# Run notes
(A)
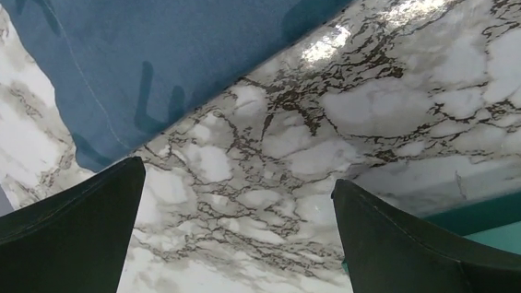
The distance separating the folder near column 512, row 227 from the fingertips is 4.0 inches.
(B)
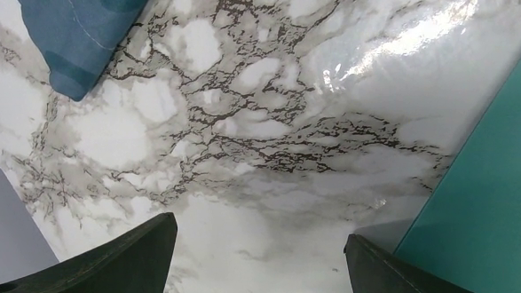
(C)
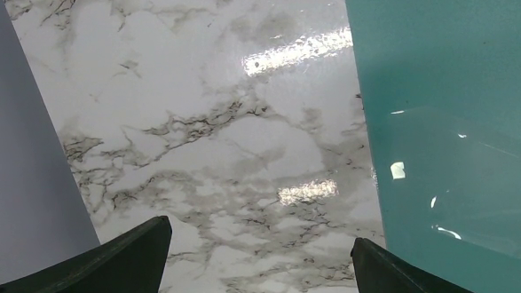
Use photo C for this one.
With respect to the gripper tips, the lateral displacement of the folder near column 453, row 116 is 5.0 inches to the right.
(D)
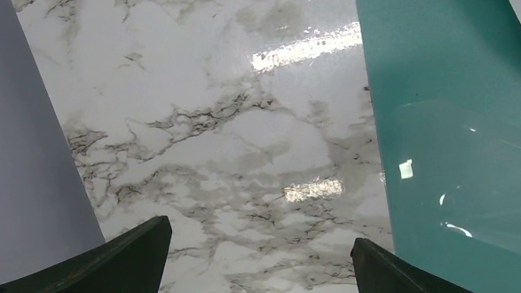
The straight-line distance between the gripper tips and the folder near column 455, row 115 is 6.4 inches.
